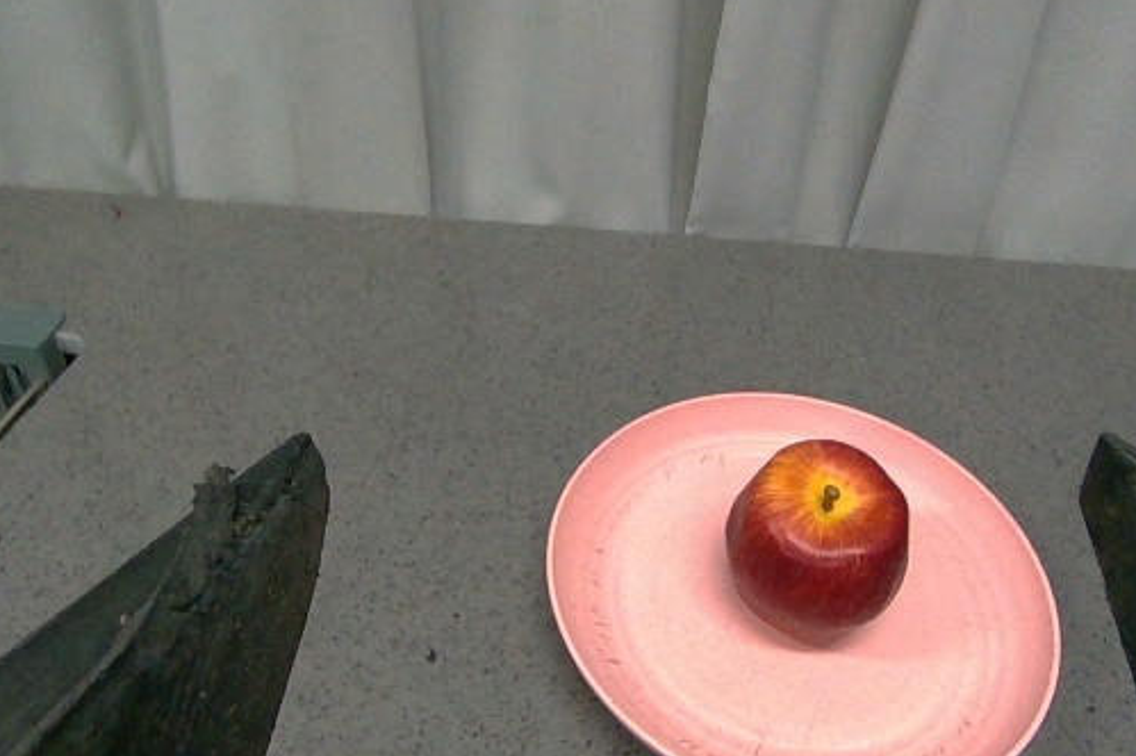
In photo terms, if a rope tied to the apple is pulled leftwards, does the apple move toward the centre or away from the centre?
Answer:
toward the centre
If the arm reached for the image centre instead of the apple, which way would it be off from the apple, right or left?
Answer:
left
